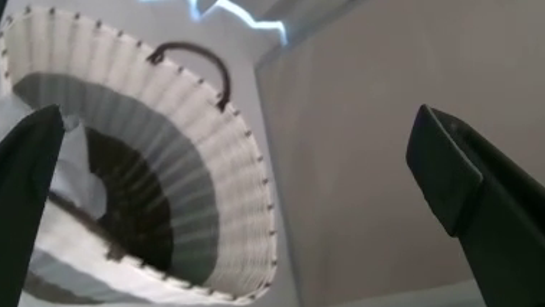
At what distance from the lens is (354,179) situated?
1.247 meters

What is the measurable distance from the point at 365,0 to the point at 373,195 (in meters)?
0.552

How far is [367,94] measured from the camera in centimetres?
126.8

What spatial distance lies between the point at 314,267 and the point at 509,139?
56.1cm

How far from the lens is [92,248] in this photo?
55.9 centimetres

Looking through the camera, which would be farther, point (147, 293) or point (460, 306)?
point (460, 306)

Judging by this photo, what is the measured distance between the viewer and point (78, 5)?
1.168 metres

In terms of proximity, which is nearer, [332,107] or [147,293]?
[147,293]

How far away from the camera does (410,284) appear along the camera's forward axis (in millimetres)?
1106

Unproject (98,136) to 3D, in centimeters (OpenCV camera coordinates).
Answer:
(-35.0, -3.5, 89.9)

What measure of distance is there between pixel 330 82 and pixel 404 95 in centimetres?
24.1

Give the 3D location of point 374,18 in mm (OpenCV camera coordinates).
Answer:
(274, -371, 1310)

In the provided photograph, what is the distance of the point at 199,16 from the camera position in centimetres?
145.3

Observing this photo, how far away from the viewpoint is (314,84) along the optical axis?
1404mm

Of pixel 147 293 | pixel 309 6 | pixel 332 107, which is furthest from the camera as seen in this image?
pixel 309 6

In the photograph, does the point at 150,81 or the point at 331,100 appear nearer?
the point at 150,81

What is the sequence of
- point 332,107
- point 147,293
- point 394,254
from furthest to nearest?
point 332,107 > point 394,254 > point 147,293

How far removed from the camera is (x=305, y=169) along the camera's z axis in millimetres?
1357

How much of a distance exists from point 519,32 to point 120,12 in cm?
97.4

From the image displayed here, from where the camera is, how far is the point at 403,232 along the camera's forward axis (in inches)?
44.64

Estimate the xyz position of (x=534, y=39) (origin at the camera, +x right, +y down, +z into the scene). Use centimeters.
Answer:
(52.3, -23.2, 101.3)

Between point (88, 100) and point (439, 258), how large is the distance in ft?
2.629

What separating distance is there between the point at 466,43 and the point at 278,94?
22.28 inches
